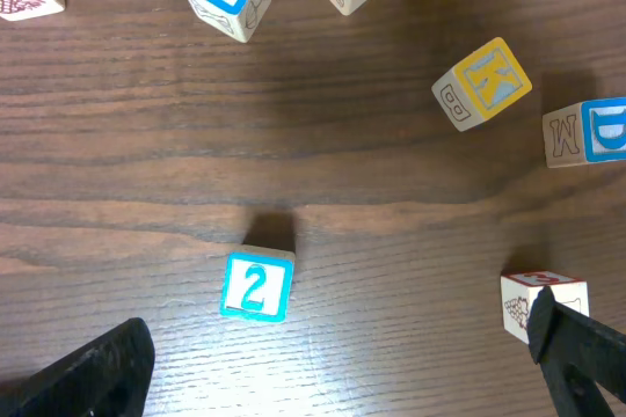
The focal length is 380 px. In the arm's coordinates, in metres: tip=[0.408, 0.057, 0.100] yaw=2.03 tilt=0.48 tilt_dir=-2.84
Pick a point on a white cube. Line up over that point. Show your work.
White cube: pixel (523, 285)
Spot straight below the gripper: (317, 280)
Offset right in the image: about 0.102 m
Offset up in the image: about 0.001 m
Image right, in the arm's axes = (cos(yaw), sin(yaw)) = (cos(2.03), sin(2.03)) = (-0.443, 0.896)
Image up, in the arm's axes = (-sin(yaw), cos(yaw)) = (-0.896, -0.443)
Move = offset right * image right + offset up * image up = 0.102 * (-0.443, 0.896) + 0.001 * (-0.896, -0.443) = (-0.046, 0.091) m
Goal = tip + move = (0.408, 0.057) + (-0.046, 0.091) = (0.362, 0.148) m
Distance to move = sqrt((-0.046)^2 + 0.091^2) = 0.102 m
Already lined up (within 0.02 m)? 0.102 >= 0.02, so no
